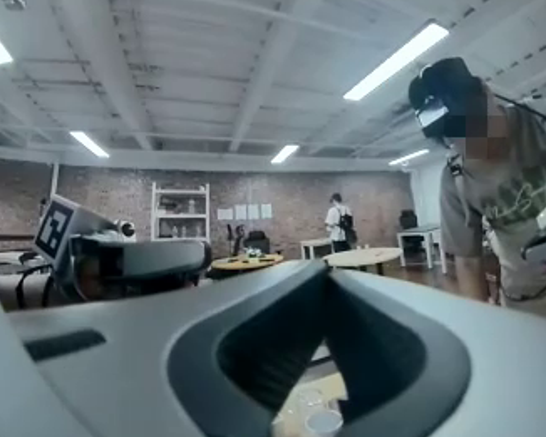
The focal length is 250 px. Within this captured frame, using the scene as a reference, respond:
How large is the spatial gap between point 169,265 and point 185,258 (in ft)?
0.045

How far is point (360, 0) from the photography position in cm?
154.6

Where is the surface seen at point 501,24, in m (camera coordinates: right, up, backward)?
(2.080, 1.656, -1.246)

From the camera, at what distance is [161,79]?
9.424 feet

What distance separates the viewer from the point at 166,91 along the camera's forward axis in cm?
315.2

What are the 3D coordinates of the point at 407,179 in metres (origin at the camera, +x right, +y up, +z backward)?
(2.747, 0.679, -4.719)

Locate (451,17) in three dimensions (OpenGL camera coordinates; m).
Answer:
(1.741, 1.911, -1.559)

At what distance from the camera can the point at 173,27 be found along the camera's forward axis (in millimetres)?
1979

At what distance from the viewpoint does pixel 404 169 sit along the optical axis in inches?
185.13

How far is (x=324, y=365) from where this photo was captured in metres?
0.950

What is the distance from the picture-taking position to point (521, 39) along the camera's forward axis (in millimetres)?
1632

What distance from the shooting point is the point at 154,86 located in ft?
9.903

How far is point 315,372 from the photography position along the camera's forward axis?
3.046ft

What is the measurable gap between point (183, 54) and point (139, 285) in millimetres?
2976
